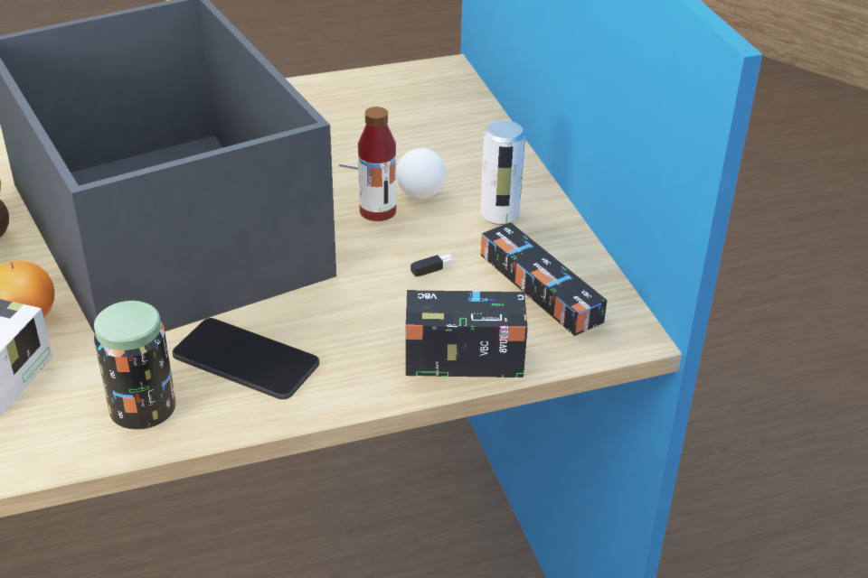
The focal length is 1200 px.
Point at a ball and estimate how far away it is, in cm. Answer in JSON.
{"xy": [420, 173], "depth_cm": 161.1}
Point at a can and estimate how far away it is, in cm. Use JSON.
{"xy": [502, 172], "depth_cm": 155.6}
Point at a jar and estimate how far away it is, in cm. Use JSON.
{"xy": [135, 365], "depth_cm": 123.5}
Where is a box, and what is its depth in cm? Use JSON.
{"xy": [543, 278], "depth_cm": 146.0}
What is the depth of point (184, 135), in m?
1.751
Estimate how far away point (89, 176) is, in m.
1.683
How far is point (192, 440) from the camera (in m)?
1.287
